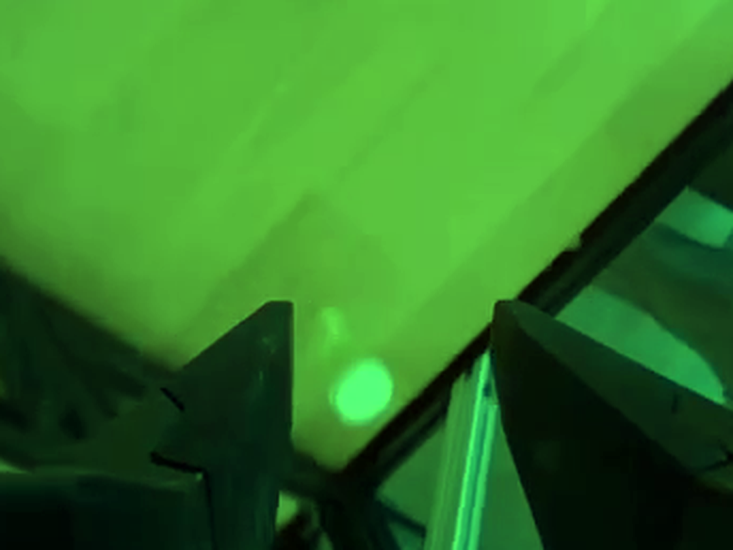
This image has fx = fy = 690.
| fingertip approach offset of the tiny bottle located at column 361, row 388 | 23.2 centimetres |
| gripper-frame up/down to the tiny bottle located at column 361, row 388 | down by 16.6 centimetres |
